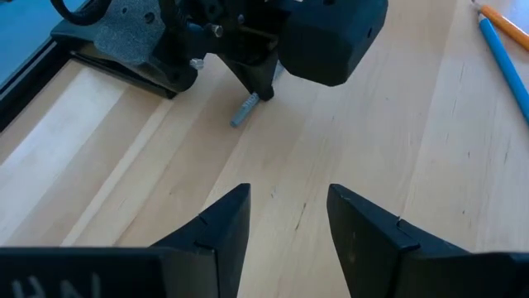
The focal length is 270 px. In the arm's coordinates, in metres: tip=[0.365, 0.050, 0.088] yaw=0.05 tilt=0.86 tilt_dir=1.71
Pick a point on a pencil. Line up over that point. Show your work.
Pencil: at (504, 24)
Where the gripper would land: (295, 241)
Error right in the image: about 0.198 m
Error up in the image: about 0.181 m
Image right, in the arm's axes = (cos(yaw), sin(yaw)) = (cos(0.05), sin(0.05)) = (0.999, 0.050)
Image up, in the arm's axes = (-sin(yaw), cos(yaw)) = (-0.050, 0.999)
Move = error right * image right + error up * image up = 0.198 * (0.999, 0.050) + 0.181 * (-0.050, 0.999) = (0.189, 0.191) m
Goal = tip + move = (0.365, 0.050) + (0.189, 0.191) = (0.554, 0.241) m
Distance to move = sqrt(0.189^2 + 0.191^2) = 0.269 m
Lined up to begin with (within 0.02 m)? 0.269 >= 0.02, so no
